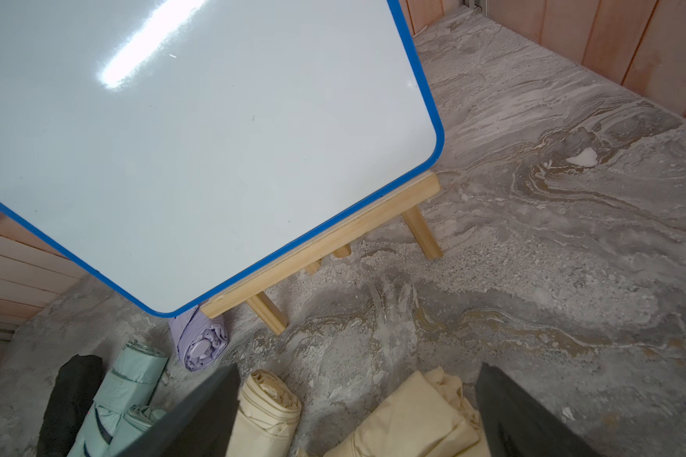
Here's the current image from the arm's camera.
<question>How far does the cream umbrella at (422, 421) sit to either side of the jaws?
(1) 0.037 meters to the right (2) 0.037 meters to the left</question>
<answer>(1)</answer>
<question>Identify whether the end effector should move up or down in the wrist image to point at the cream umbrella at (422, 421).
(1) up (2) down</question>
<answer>(2)</answer>
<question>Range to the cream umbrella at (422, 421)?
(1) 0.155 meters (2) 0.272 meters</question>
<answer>(1)</answer>
